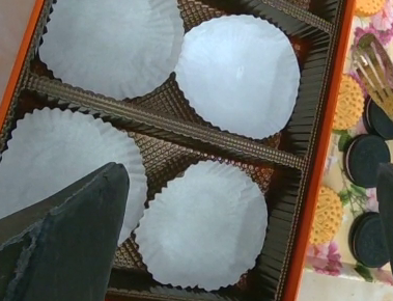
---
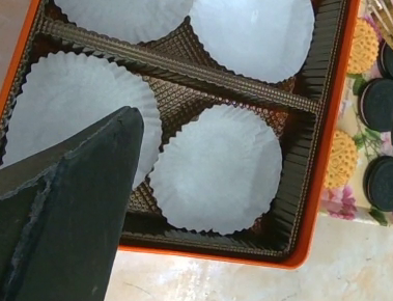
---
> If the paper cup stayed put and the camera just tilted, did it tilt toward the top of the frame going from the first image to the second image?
no
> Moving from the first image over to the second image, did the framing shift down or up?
down
